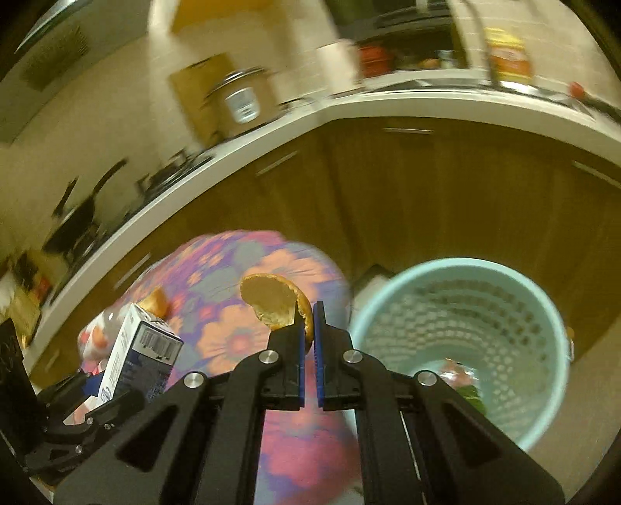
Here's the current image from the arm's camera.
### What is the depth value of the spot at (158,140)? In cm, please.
Approx. 84.5 cm.

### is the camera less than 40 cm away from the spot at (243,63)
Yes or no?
No.

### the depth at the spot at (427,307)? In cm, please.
Approx. 32.2 cm.

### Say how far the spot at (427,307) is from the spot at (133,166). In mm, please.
Approx. 1189 mm.

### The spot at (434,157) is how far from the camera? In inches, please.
Approx. 20.5 in.

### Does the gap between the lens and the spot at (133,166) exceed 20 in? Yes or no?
Yes.

